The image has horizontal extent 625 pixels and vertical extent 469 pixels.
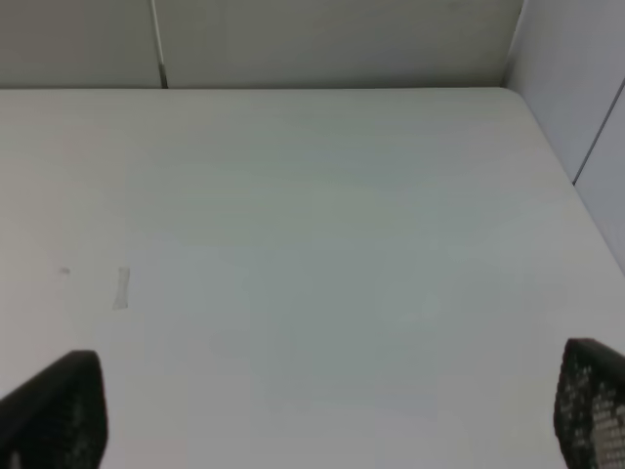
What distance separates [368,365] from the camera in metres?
0.429

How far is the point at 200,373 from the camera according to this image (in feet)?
1.370

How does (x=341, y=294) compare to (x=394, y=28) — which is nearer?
(x=341, y=294)

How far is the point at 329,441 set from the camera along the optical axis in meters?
0.388

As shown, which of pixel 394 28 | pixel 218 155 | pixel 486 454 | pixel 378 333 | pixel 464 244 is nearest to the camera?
pixel 486 454

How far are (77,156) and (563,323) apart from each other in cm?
46.5

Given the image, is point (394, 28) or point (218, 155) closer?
point (218, 155)

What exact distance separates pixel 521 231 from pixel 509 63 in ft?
0.971

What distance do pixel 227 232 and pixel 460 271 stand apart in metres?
0.202

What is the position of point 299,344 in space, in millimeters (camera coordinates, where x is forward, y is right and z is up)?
(439, -12, -79)

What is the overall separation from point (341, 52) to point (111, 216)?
1.132 feet

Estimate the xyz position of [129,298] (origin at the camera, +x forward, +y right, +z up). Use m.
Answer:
(0.460, -0.143, -0.048)

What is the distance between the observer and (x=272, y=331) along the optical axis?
0.446 metres

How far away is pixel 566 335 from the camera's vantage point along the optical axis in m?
0.459

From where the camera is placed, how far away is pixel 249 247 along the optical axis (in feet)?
1.662

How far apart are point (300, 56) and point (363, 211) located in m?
0.259

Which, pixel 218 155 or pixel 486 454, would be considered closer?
pixel 486 454

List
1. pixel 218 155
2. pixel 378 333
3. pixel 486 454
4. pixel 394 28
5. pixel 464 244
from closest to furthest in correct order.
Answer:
pixel 486 454, pixel 378 333, pixel 464 244, pixel 218 155, pixel 394 28

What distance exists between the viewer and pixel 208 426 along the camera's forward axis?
1.282ft

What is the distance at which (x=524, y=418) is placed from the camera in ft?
1.335

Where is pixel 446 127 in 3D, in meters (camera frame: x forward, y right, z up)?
(0.652, 0.144, 0.119)

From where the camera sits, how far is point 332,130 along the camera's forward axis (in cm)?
63.9

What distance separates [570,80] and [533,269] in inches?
8.63
